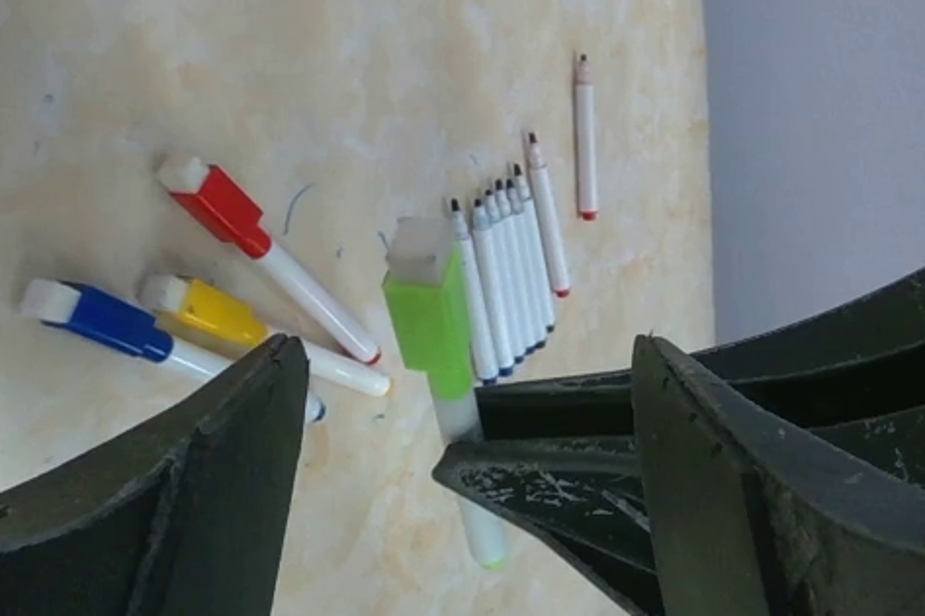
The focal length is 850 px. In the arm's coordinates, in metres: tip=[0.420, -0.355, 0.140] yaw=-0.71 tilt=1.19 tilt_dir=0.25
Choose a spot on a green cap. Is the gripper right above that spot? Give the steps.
Green cap: at (429, 329)
Spot straight below the gripper: (405, 348)
Error right in the image ≈ 0.002 m
Error up in the image ≈ 0.003 m
Image right, in the arm's axes = (cos(yaw), sin(yaw)) = (cos(-0.71), sin(-0.71)) = (0.758, -0.652)
Image up, in the arm's axes = (-sin(yaw), cos(yaw)) = (0.652, 0.758)
Move = error right × image right + error up × image up = 0.002 × (0.758, -0.652) + 0.003 × (0.652, 0.758) = (0.003, 0.001) m
Goal = tip + move = (0.420, -0.355) + (0.003, 0.001) = (0.423, -0.354) m
Distance to move = √(0.003² + 0.001²) = 0.003 m
Lined up (within 0.02 m)? 0.003 < 0.02, so yes
